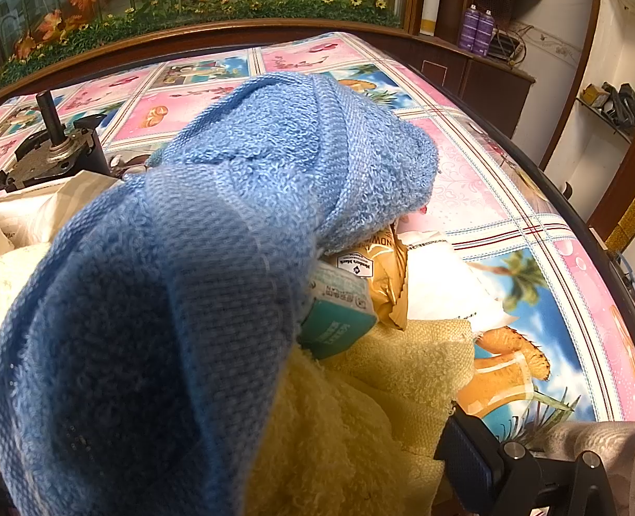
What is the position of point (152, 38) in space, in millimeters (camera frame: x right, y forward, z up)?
(-537, 824, 796)

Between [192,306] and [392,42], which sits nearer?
[192,306]

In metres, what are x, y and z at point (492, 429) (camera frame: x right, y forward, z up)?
(0.073, 0.102, -0.066)

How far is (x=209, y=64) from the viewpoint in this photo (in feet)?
1.28

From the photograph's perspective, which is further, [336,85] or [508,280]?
[508,280]

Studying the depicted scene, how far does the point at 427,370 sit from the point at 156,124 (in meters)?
0.28

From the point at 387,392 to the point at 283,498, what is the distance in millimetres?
47

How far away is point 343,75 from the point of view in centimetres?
32.4

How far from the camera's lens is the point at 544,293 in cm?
14.0

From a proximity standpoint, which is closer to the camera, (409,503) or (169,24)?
(409,503)

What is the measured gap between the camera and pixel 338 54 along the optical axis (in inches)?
14.65

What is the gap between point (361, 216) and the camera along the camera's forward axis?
0.08m

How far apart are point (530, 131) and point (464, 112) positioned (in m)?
1.31

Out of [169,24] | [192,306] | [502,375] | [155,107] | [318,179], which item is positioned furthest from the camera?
[169,24]

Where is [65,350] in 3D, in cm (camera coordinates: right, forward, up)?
(-3.7, 3.5, -1.3)

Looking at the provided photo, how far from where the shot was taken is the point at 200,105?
27.7 centimetres

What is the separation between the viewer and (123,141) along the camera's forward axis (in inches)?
8.92

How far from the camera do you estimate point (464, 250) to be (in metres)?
0.16

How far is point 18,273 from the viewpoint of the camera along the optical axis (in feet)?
0.18

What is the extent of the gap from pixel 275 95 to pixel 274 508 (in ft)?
0.32

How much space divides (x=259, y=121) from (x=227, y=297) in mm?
51

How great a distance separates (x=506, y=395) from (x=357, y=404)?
8.5cm

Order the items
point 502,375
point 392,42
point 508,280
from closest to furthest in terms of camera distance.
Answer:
1. point 502,375
2. point 508,280
3. point 392,42
